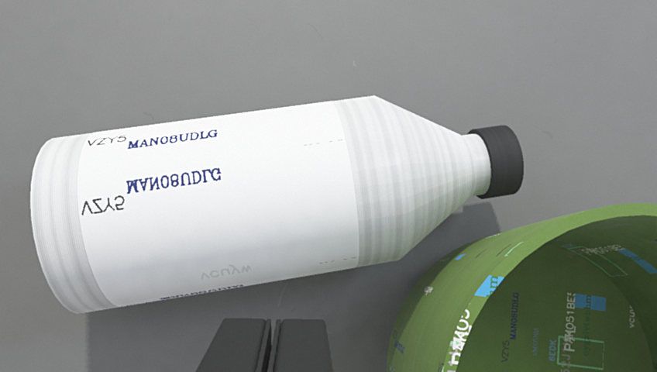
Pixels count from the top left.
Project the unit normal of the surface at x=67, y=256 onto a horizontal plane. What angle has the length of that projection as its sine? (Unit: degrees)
26°.
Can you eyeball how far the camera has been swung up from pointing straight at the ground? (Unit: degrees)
10°.
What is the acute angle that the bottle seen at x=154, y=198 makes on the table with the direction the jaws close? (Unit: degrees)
10°.
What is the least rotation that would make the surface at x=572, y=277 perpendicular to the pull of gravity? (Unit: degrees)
0°.
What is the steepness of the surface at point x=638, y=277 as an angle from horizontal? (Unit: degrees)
87°.
